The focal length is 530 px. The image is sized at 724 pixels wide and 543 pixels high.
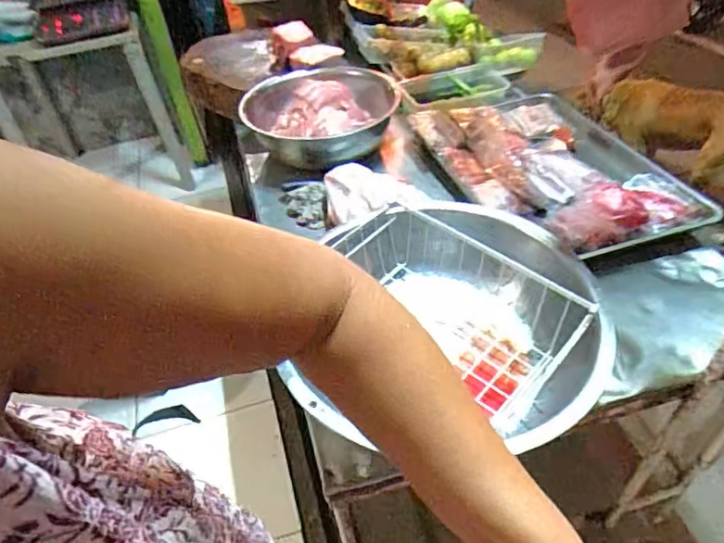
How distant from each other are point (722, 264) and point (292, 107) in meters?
0.923

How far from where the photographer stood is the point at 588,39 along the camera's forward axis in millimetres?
754

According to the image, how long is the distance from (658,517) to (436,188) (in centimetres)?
92.2

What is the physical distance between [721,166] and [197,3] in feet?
6.537

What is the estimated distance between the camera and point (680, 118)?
1998mm

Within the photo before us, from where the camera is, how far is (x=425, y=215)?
84.2 cm

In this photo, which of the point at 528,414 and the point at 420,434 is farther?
the point at 528,414

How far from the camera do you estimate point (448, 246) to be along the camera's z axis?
33.46 inches

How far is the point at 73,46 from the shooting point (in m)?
2.086

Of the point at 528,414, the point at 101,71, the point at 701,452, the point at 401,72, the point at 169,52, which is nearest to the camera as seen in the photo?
the point at 528,414

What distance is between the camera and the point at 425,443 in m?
0.326

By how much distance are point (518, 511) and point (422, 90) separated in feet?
4.139

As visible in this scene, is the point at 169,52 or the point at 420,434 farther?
the point at 169,52

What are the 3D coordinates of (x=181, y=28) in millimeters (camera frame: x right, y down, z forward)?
(-747, -1005, 2206)

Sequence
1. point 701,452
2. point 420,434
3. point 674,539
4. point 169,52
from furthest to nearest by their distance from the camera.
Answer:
point 169,52 → point 674,539 → point 701,452 → point 420,434

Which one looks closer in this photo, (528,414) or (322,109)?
(528,414)

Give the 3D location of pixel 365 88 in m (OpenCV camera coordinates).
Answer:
(0.009, -0.459, 1.339)

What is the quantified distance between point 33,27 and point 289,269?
6.660 ft

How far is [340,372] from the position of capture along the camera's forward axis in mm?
342

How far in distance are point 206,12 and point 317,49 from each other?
0.930m

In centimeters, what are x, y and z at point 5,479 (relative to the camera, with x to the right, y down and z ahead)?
(-12.5, 7.3, 18.7)

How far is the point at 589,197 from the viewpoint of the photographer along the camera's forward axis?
3.269 ft

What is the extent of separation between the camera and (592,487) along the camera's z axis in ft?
3.344
